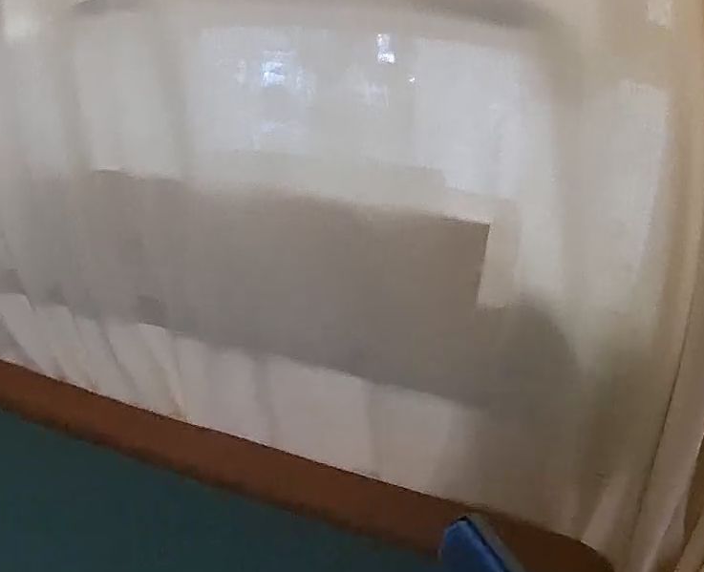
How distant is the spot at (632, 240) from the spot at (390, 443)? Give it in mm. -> Estimated: 341 millimetres.
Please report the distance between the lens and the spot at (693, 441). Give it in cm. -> The camera is 38.9 centimetres from the spot at (693, 441).
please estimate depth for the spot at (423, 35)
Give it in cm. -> It's roughly 47.0 centimetres from the lens.
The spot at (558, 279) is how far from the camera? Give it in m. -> 0.522 metres.
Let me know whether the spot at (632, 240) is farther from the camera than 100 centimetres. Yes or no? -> No.
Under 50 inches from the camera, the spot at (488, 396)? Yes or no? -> Yes.
